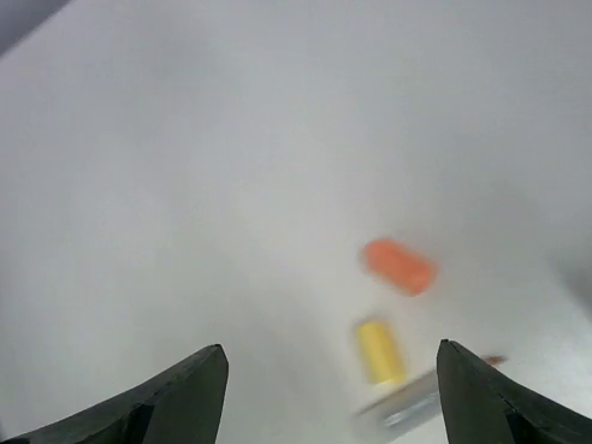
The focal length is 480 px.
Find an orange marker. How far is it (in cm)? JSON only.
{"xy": [395, 262], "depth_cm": 31.3}
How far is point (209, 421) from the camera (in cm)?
13.2
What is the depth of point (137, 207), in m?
0.379
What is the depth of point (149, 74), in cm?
40.0
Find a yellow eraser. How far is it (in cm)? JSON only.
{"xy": [378, 347], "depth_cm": 30.4}
